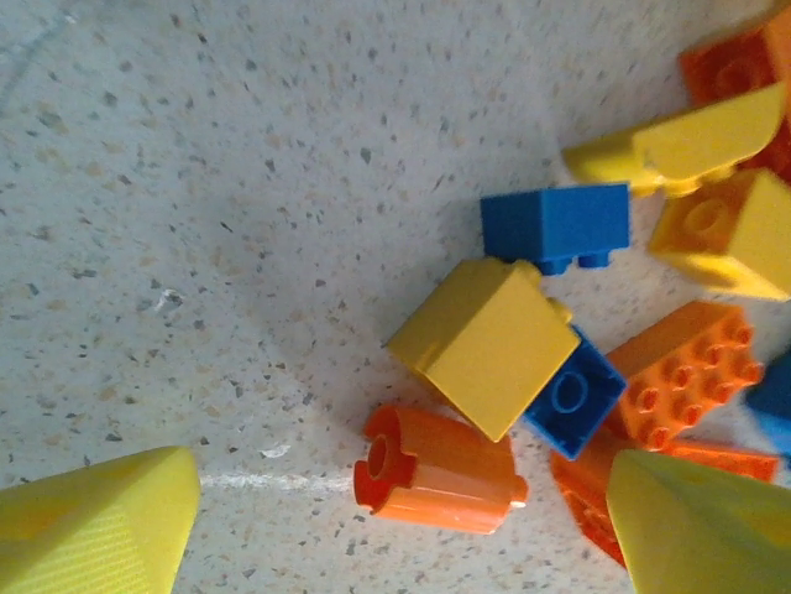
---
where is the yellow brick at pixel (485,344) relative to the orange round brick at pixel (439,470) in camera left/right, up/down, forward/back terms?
Right: 0.5 in, up: 1.3 in, back: 0.1 in.
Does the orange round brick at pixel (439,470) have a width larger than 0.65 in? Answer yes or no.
Yes.
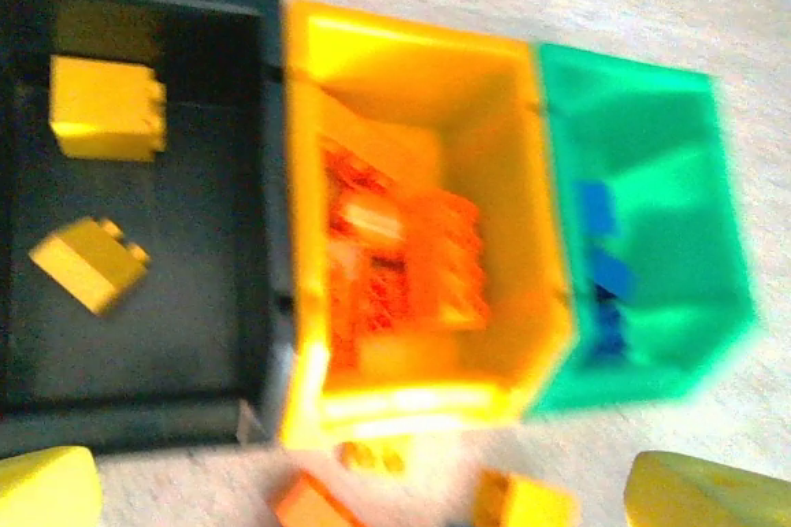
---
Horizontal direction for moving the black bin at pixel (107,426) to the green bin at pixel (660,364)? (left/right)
Right.
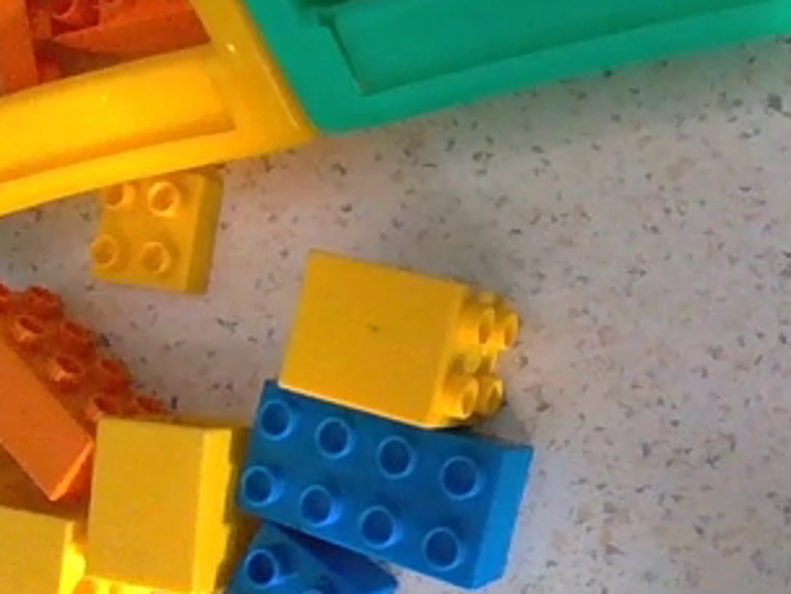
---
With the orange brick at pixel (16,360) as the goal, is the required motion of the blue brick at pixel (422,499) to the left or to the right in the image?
Left.
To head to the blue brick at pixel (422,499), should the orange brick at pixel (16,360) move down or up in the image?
Down.
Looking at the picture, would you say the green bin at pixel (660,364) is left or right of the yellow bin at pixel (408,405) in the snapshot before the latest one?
Right.
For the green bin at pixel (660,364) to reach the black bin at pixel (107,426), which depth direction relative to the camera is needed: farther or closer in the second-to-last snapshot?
Closer.
